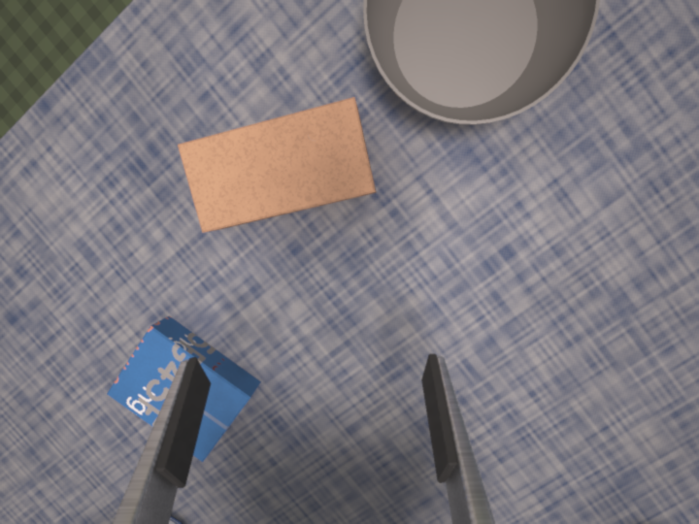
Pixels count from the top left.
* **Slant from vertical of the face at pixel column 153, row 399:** 90 degrees
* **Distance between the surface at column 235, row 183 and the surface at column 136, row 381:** 113 mm
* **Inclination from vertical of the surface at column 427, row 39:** 90 degrees
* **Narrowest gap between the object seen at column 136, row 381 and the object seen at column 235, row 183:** 55 mm
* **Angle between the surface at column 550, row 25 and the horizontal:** 59 degrees
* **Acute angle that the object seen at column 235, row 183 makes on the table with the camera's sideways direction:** 13 degrees
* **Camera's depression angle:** 80 degrees
